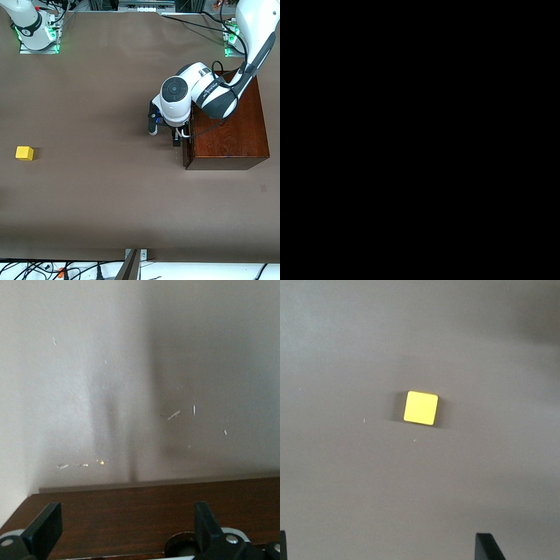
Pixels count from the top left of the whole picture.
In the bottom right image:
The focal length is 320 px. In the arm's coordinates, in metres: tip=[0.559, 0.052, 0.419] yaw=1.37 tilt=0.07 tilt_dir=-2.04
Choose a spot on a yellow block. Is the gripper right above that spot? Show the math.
Yellow block: pixel (421, 407)
Going straight down, the gripper lands at: (413, 434)
Offset right in the picture: about 0.016 m
Offset up in the picture: about 0.050 m
Picture right, in the arm's axes = (cos(yaw), sin(yaw)) = (cos(1.37), sin(1.37)) = (0.199, 0.980)
Picture up, in the arm's axes = (-sin(yaw), cos(yaw)) = (-0.980, 0.199)
Move = offset right * picture right + offset up * picture up = 0.016 * (0.199, 0.980) + 0.050 * (-0.980, 0.199) = (-0.046, 0.026) m
Target = tip + move = (0.559, 0.052) + (-0.046, 0.026) = (0.513, 0.078) m
Distance to move = sqrt((-0.046)^2 + 0.026^2) = 0.053 m
Lined up (within 0.02 m)? 0.053 >= 0.02, so no
